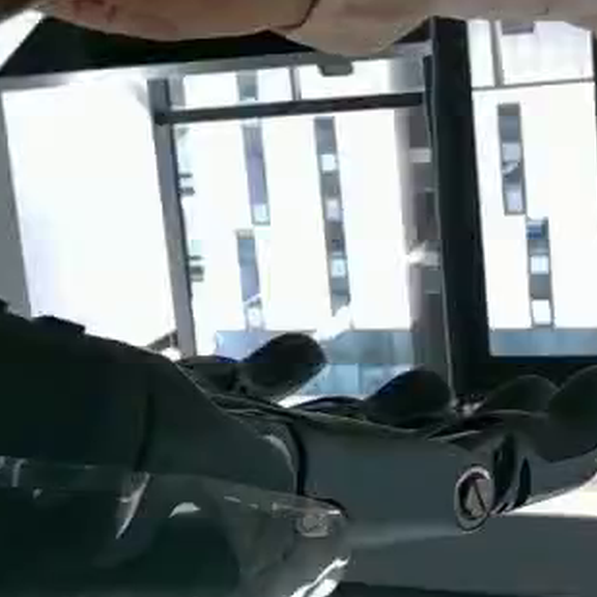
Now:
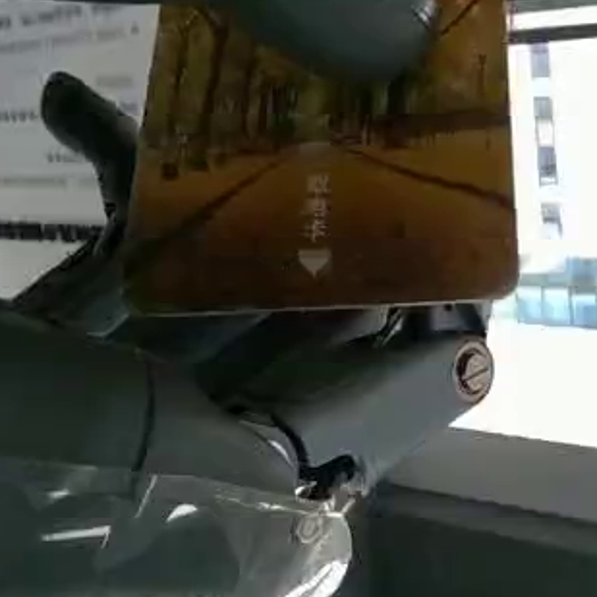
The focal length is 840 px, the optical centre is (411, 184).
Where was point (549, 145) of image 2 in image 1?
[336, 220]
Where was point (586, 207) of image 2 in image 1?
[371, 280]
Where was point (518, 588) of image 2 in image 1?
out of view
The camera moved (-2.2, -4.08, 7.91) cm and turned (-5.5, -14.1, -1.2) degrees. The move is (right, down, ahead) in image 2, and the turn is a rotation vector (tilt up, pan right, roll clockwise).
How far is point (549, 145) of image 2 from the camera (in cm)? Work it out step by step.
In image 1: (336, 220)
Lens distortion: small
Without the rotation = (336, 220) rotated by (5.5, 14.1, 1.2) degrees = (544, 139)
Parallax in y = 139 - 145 = -6 px, too small to triangulate
Depth: about 368.5 cm
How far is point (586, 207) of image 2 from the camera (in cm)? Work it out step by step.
In image 1: (371, 280)
Lens distortion: small
Without the rotation = (371, 280) rotated by (5.5, 14.1, 1.2) degrees = (579, 201)
Parallax in x = 579 - 586 = -7 px, too small to triangulate
Depth: about 365.8 cm
